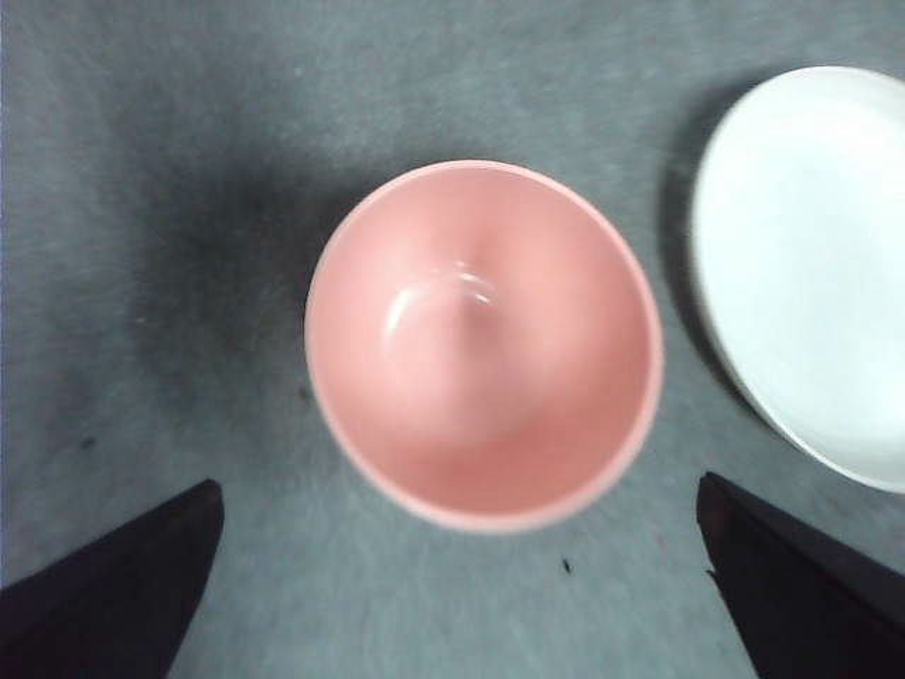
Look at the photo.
### Tell me how the hand must move, in its own frame, to be at the white plate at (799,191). Answer in centimeters.
16.5 cm right, 2.8 cm up, 21.8 cm forward.

### Figure out the distance from the fingertips to the bowl at (485,343). Answer in centimeters.
14.5 cm.

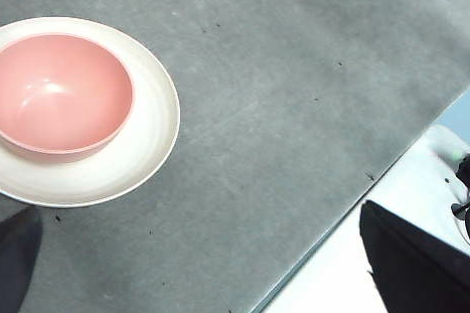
### Figure out the distance from the fingertips to the white plate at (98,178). Answer in centimeters.
29.0 cm.

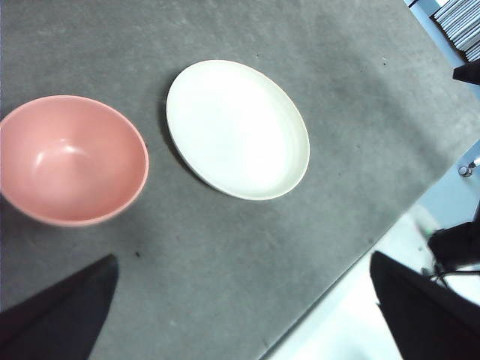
### Figure out the distance from the fingertips to the white plate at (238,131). Answer in centimeters.
34.2 cm.

